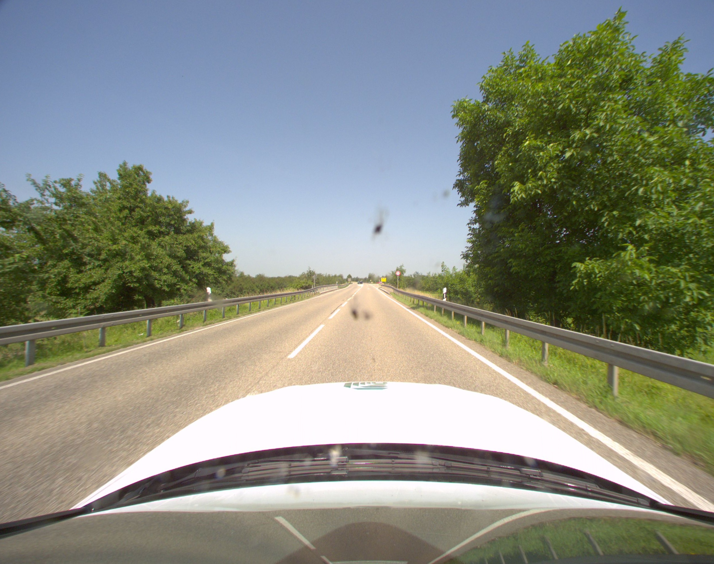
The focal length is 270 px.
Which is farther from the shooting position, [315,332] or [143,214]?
[143,214]

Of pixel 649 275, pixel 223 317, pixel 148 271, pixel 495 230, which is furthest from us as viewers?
pixel 223 317

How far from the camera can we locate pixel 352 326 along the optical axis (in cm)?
926

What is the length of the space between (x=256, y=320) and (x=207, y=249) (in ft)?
24.6

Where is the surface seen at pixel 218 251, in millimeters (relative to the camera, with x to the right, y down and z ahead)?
(-8174, -1655, 15230)

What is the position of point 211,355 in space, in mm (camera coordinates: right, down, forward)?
(-3185, 1561, 5653)

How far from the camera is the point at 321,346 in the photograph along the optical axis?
21.0 ft

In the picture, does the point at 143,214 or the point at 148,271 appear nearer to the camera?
the point at 148,271

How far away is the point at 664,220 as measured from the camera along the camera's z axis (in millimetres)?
6244

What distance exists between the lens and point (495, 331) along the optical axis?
9606 mm

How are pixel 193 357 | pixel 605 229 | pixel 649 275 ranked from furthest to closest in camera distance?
pixel 605 229 > pixel 649 275 > pixel 193 357

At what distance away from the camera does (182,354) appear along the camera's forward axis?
569 centimetres

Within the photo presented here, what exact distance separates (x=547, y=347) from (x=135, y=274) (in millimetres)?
13404

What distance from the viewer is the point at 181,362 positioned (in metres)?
5.18

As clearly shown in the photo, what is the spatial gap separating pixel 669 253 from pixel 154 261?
17.9m

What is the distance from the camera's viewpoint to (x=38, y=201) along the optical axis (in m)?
7.32

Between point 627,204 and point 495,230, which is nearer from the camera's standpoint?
point 627,204

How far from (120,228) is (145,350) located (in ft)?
26.9

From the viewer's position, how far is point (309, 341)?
22.5 ft

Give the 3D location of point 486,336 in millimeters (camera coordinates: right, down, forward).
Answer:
(3434, 1519, 7361)

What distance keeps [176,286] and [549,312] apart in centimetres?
1637

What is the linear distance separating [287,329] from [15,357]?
7015mm

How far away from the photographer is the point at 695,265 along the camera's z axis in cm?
572
